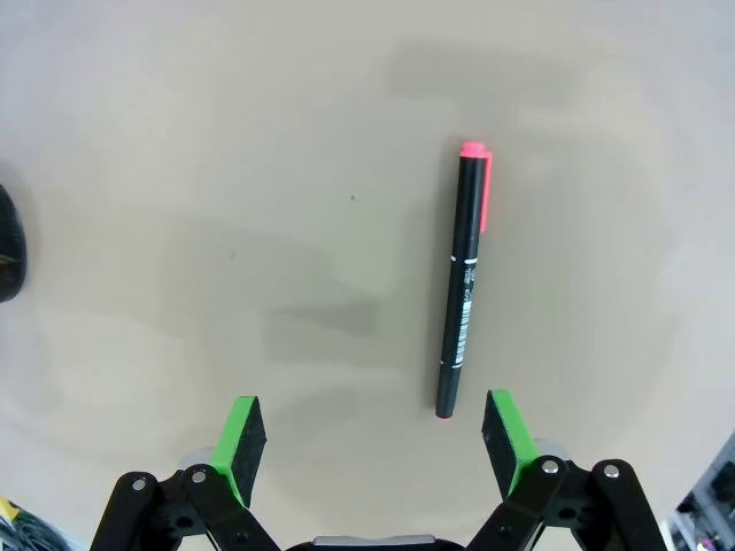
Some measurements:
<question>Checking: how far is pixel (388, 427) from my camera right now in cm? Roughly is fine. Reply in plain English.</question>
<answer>About 21 cm from the camera.</answer>
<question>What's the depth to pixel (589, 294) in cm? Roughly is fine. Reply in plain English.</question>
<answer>The camera is 18 cm from pixel (589, 294).</answer>
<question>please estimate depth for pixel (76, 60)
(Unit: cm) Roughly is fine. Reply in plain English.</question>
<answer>Roughly 14 cm.</answer>
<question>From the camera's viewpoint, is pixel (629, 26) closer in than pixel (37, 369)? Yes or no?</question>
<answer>yes</answer>
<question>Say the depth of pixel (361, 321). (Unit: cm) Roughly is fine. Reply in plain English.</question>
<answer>Around 19 cm.</answer>
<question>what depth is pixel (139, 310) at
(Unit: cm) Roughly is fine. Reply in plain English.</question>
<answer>19 cm or so.</answer>
